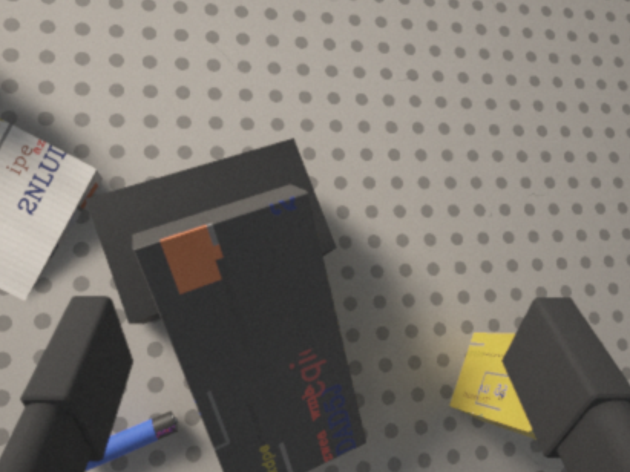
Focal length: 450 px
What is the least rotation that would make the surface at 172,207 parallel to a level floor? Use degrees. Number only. 0
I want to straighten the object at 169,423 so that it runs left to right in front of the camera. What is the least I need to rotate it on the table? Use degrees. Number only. 22
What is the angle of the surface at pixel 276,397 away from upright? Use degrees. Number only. 63
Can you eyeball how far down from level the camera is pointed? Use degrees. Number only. 72
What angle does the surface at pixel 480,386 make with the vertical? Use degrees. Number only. 0
